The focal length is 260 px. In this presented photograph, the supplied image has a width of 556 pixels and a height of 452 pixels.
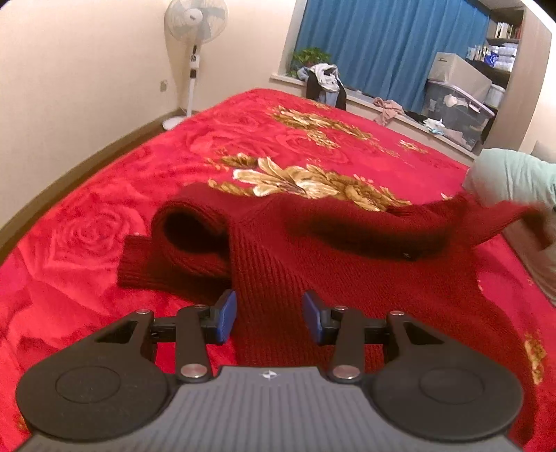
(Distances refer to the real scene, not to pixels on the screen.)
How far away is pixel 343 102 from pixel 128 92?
150.5 centimetres

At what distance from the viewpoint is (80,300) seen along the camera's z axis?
0.220 metres

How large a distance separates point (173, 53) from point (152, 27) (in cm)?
32.4

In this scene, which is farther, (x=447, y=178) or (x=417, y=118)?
(x=417, y=118)

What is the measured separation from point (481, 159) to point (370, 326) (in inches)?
46.87

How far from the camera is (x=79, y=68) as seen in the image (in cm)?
81.8

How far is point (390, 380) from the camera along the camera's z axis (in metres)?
0.053

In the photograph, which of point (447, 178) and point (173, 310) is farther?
point (447, 178)

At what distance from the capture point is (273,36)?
1.500 meters

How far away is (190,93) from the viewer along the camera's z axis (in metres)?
1.674

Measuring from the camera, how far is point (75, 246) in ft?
0.887

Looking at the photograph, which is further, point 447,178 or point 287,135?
point 447,178

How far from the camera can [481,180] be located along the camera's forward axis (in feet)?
2.642

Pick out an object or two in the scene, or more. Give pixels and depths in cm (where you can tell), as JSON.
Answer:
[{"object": "dark red knitted sweater", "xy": [278, 264]}, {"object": "green pillow", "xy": [514, 173]}, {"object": "red flowered bedspread", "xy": [87, 243], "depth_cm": 28.0}, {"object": "fan", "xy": [195, 24], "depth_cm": 123.8}]

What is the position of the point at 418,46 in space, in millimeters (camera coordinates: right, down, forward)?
(1401, -1789, 1693)

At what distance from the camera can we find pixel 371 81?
204.8cm

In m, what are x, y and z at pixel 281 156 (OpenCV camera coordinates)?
(0.025, -0.187, 0.615)

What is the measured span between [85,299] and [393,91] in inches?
107.20
